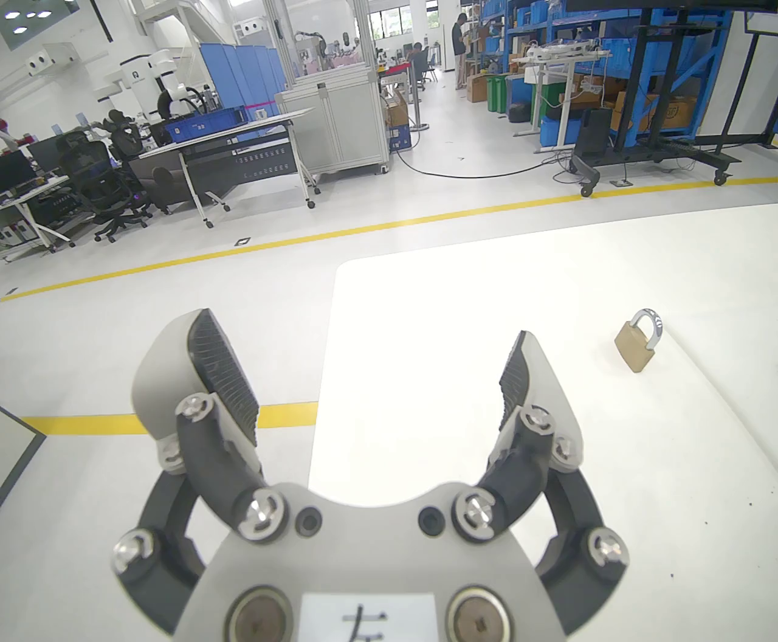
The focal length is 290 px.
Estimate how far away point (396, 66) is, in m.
3.730
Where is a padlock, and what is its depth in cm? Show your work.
Pixel: (635, 354)
Opposite edges: (623, 325), (654, 350)
Size in the image = √((654 - 623)² + (350 - 325)²) = 40 px
True size ≈ 3.9 cm
Depth = focal length × true size / size in the image = 290 × 3.9 / 40 = 28.3 cm
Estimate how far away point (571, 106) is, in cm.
252.5
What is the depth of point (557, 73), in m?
2.588
